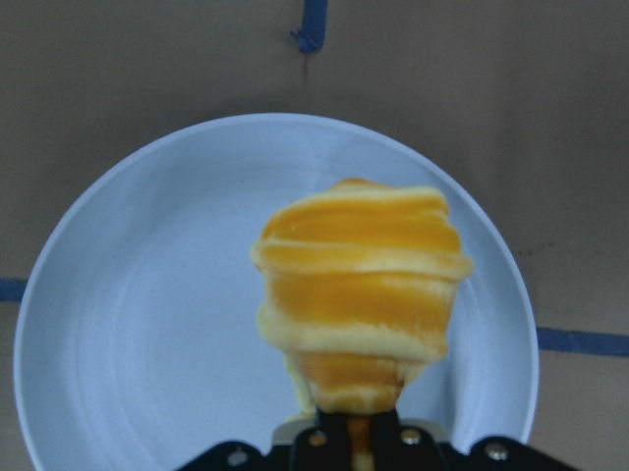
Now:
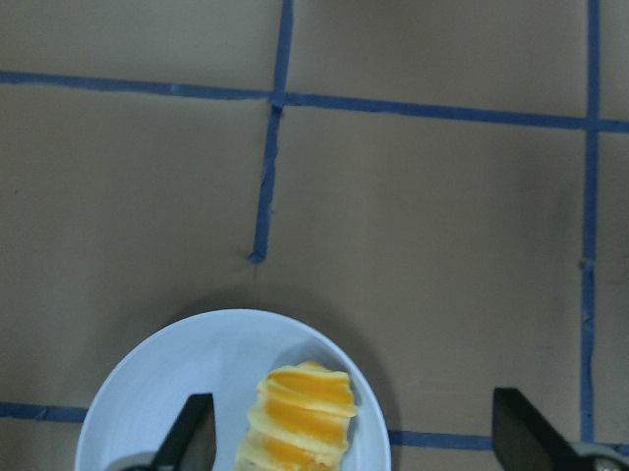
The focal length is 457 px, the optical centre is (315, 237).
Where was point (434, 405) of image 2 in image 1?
[589, 290]
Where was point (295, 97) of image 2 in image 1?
out of view
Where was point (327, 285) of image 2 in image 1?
[428, 92]
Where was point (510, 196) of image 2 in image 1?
out of view
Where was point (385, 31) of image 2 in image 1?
out of view
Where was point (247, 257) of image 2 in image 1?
[292, 40]
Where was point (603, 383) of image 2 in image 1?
out of view
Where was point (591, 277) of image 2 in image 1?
out of view
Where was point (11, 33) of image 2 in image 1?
out of view
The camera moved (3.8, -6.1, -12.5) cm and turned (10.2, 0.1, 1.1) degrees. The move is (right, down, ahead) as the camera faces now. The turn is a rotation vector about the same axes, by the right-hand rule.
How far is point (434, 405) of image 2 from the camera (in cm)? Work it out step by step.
Match in image 1: (589, 290)
Lens distortion: small
Corrected for the turn = (589, 290) rotated by (-10.2, -0.1, -1.1) degrees = (600, 369)
Shift in x = 600 - 434 = 166 px
Pixels from centre = 600 - 315 = 285 px
Depth = (focal length × move right - pixels from centre × move ahead) / shift = (457 × 3.8 - 285 × (-12.5)) / 166 = (1736.6 - (-3562.5)) / 166 = 5299.1 / 166 = 31.9 cm
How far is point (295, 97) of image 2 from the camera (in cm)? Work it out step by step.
Match in image 1: out of view, so can't triangulate
Depth ≈ 34.0 cm
